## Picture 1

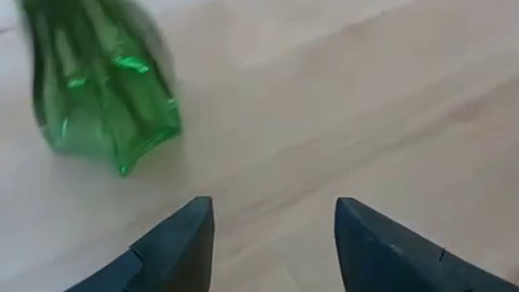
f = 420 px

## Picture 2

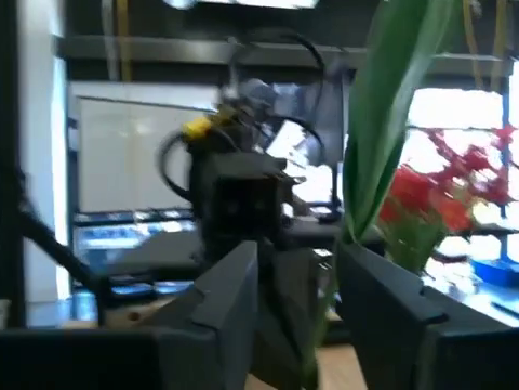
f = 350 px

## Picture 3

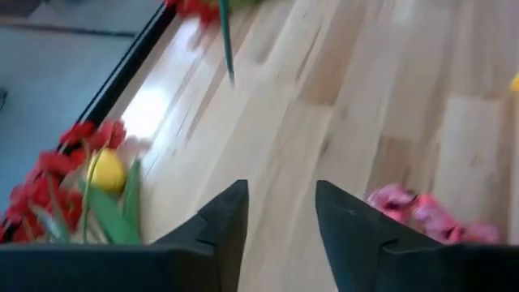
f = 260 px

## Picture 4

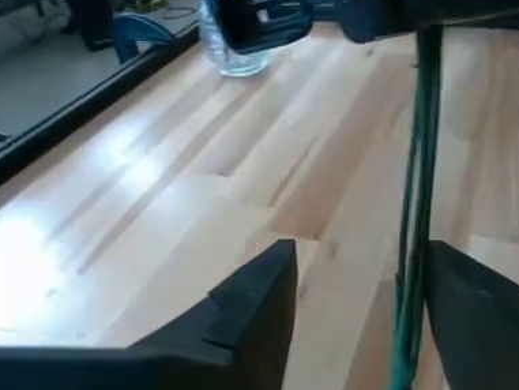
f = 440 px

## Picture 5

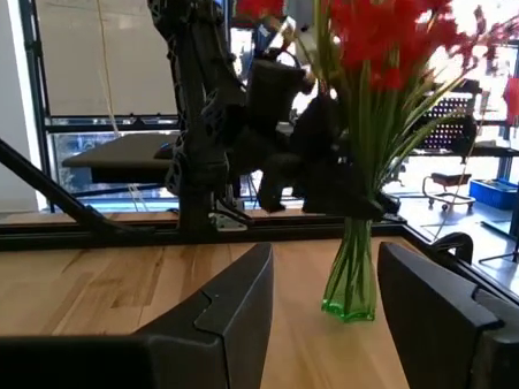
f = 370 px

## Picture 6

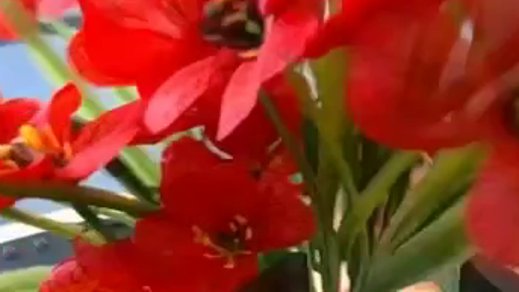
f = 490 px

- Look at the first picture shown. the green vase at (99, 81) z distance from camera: 15 cm
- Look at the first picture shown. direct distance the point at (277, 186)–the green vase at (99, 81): 9 cm
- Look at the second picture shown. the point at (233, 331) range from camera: 7 cm
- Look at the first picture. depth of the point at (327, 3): 23 cm
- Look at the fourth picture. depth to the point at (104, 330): 26 cm
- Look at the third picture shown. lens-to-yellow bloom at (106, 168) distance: 25 cm
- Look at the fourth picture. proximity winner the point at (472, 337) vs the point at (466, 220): the point at (472, 337)
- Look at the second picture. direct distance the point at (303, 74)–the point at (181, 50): 116 cm
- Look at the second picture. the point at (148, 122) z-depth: 274 cm
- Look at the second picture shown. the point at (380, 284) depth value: 7 cm
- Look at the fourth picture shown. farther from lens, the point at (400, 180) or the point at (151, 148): the point at (151, 148)
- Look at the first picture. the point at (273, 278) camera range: 17 cm
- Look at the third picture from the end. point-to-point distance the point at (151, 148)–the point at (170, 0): 379 cm
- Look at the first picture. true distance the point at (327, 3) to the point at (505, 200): 13 cm
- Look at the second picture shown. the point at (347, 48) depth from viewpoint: 337 cm
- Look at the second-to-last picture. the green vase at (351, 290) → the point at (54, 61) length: 280 cm
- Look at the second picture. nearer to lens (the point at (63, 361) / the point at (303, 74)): the point at (63, 361)
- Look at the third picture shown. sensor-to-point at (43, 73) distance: 231 cm
